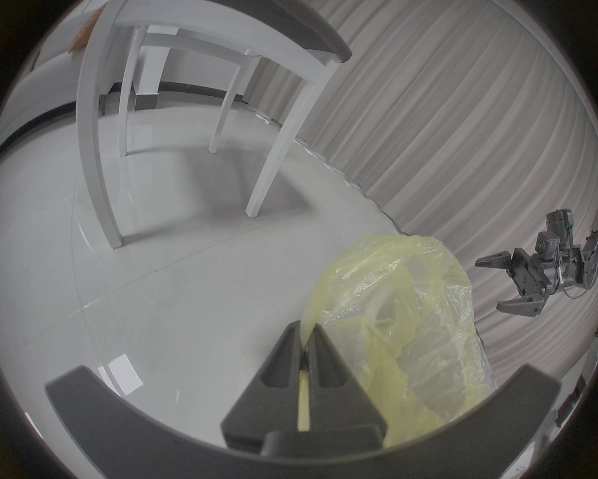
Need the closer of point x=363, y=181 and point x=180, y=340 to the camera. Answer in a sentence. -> Pretty sure it's point x=180, y=340.
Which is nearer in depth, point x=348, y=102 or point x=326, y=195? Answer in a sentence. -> That would be point x=326, y=195.
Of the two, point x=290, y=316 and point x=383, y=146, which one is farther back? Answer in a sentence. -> I'd go with point x=383, y=146.
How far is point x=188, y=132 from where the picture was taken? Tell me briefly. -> 0.572 m, roughly.
